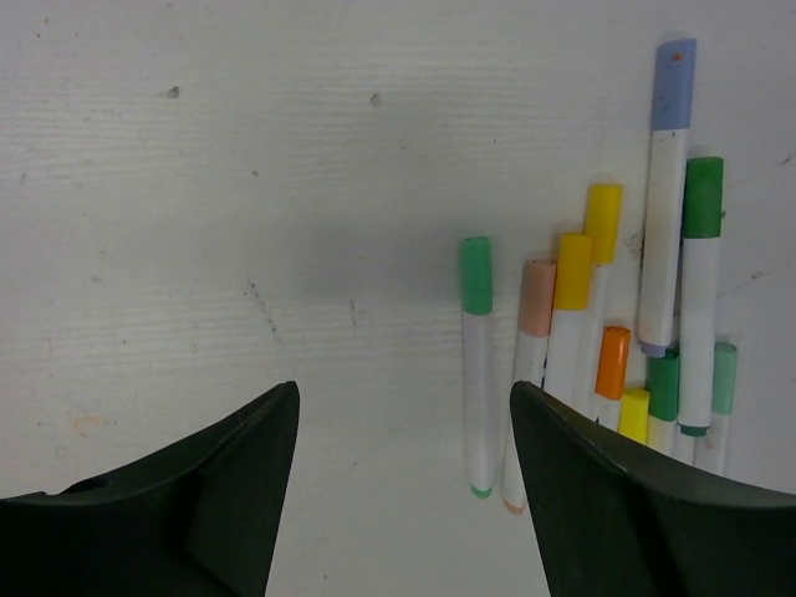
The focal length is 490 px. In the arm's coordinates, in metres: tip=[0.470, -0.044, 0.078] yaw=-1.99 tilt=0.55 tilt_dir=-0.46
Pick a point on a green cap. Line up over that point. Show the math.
Green cap: at (705, 171)
Going straight down, the gripper lands at: (401, 301)
Error right in the image ≈ 0.115 m
Error up in the image ≈ 0.054 m
Image right, in the arm's axes = (cos(yaw), sin(yaw)) = (cos(-1.99), sin(-1.99)) = (-0.407, -0.913)
Image up, in the arm's axes = (-sin(yaw), cos(yaw)) = (0.913, -0.407)
Move = error right × image right + error up × image up = 0.115 × (-0.407, -0.913) + 0.054 × (0.913, -0.407) = (0.002, -0.127) m
Goal = tip + move = (0.470, -0.044) + (0.002, -0.127) = (0.472, -0.171) m
Distance to move = √(0.002² + (-0.127)²) = 0.127 m
Lined up before moving (within 0.02 m)? 0.127 ≥ 0.02, so no
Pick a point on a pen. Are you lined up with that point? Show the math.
Pen: at (675, 59)
Going straight down, the gripper lands at: (401, 301)
Error right in the image ≈ 0.100 m
Error up in the image ≈ 0.094 m
Image right, in the arm's axes = (cos(yaw), sin(yaw)) = (cos(-1.99), sin(-1.99)) = (-0.407, -0.913)
Image up, in the arm's axes = (-sin(yaw), cos(yaw)) = (0.913, -0.407)
Move = error right × image right + error up × image up = 0.100 × (-0.407, -0.913) + 0.094 × (0.913, -0.407) = (0.045, -0.130) m
Goal = tip + move = (0.470, -0.044) + (0.045, -0.130) = (0.515, -0.174) m
Distance to move = √(0.045² + (-0.130)²) = 0.138 m
Lined up (within 0.02 m)? 0.138 ≥ 0.02, so no
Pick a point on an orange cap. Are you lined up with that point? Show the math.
Orange cap: at (610, 386)
Going straight down, the gripper lands at: (401, 301)
Error right in the image ≈ 0.090 m
Error up in the image ≈ -0.034 m
Image right, in the arm's axes = (cos(yaw), sin(yaw)) = (cos(-1.99), sin(-1.99)) = (-0.407, -0.913)
Image up, in the arm's axes = (-sin(yaw), cos(yaw)) = (0.913, -0.407)
Move = error right × image right + error up × image up = 0.090 × (-0.407, -0.913) + (-0.034) × (0.913, -0.407) = (-0.068, -0.068) m
Goal = tip + move = (0.470, -0.044) + (-0.068, -0.068) = (0.402, -0.112) m
Distance to move = √((-0.068)² + (-0.068)²) = 0.096 m
Lined up (within 0.02 m)? 0.096 ≥ 0.02, so no
